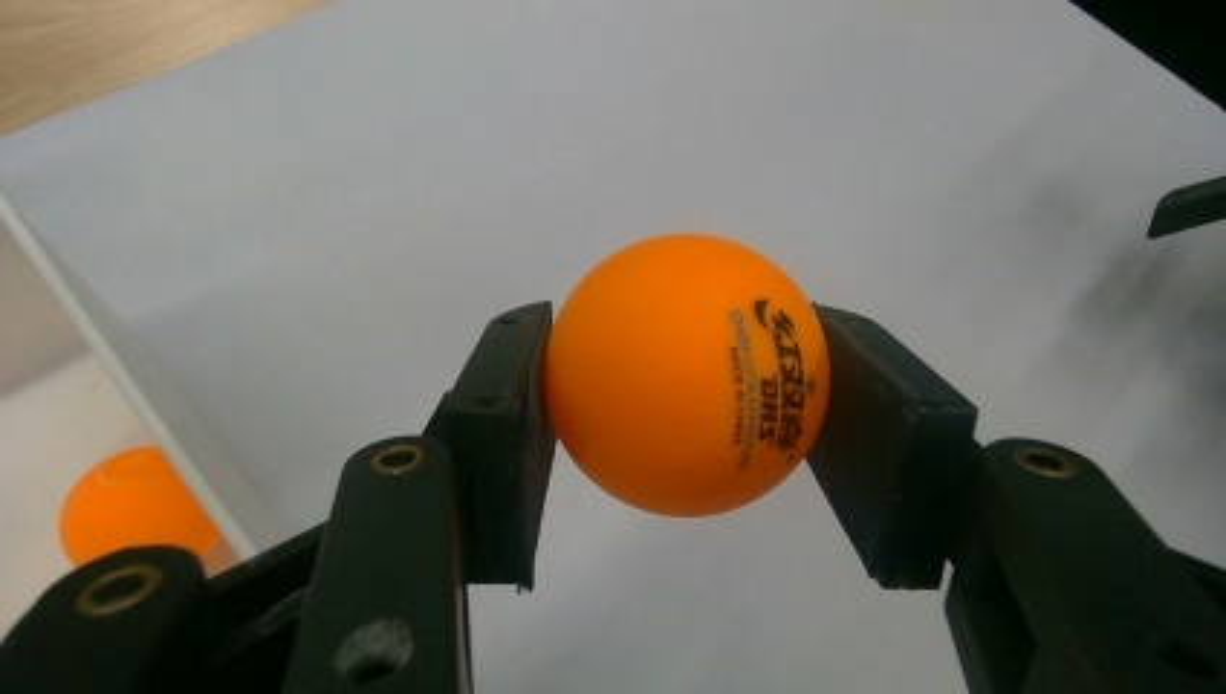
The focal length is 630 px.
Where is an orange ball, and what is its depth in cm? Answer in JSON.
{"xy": [686, 360], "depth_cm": 8.2}
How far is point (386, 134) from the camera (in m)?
0.288
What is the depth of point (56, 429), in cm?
21.1
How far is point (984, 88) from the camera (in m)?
0.384
